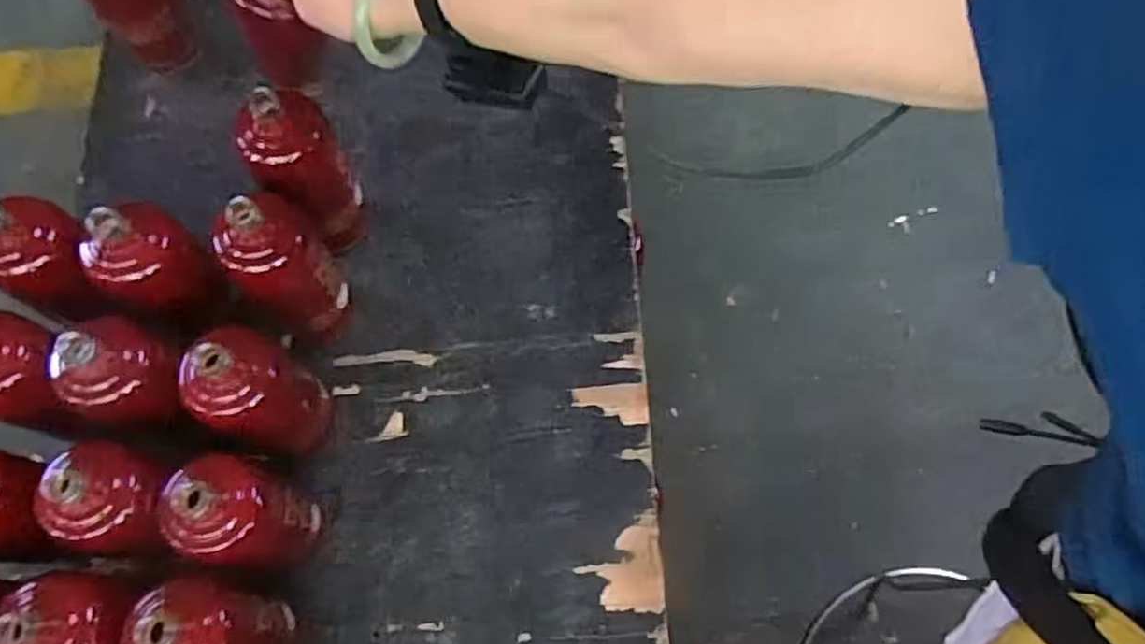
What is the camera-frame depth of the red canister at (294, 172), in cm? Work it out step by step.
Edges: (255, 89), (349, 244)
True size across the view ≈ 17.0 cm
Apparent size = √((349 − 255)² + (244 − 89)²) = 181 px
Focal length ≈ 720 px
Depth = focal length × true size ÷ apparent size = 720 × 17.0 ÷ 181 = 67.6 cm
